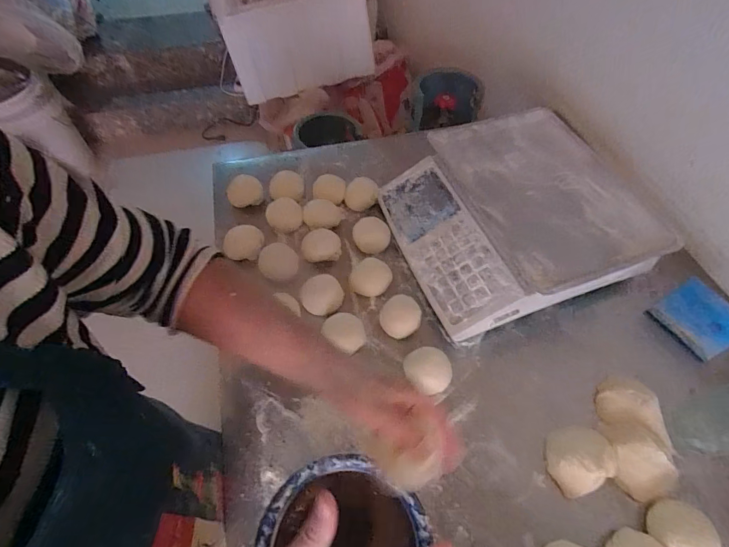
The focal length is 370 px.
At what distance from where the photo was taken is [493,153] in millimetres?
621

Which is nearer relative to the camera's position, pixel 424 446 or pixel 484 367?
pixel 424 446

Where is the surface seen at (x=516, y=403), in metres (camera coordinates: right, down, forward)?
(0.208, 0.178, 0.506)

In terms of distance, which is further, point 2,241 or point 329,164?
point 329,164

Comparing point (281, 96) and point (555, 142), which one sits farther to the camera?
point (281, 96)

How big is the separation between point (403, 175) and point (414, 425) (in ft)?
1.53

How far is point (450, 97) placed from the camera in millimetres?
1018

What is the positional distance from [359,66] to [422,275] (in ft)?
3.33

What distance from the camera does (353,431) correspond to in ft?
1.55

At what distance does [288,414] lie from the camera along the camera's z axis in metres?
0.49

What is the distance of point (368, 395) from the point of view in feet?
1.05

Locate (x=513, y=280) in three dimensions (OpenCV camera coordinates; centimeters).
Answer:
(20.6, 1.0, 50.9)

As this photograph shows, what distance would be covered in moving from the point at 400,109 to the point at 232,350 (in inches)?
57.46

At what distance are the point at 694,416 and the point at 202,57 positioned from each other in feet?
7.76

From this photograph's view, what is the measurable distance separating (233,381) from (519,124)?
63.7cm

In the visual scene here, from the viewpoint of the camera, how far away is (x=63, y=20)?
1684 mm

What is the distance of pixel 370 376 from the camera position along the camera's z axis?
13.07 inches

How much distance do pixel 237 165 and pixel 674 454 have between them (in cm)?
84.1

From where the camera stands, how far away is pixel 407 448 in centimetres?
31.7

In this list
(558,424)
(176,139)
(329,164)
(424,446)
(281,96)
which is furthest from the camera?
(176,139)

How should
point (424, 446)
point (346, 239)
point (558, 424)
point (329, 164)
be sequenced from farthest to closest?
1. point (329, 164)
2. point (346, 239)
3. point (558, 424)
4. point (424, 446)

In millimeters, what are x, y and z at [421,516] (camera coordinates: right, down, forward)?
(59, 253, 384)

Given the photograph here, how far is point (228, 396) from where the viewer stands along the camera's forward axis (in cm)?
49.6
